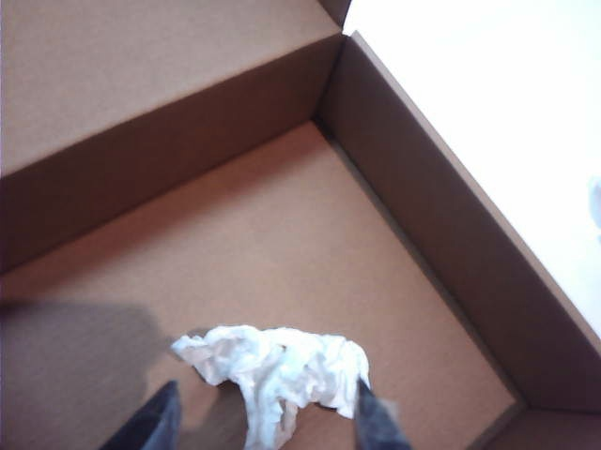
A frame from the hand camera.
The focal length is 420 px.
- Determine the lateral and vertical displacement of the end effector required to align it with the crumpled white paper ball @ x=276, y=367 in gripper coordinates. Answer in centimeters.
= 0.3 left, 4.1 down
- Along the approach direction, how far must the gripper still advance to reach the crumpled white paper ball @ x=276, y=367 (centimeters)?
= 4.6
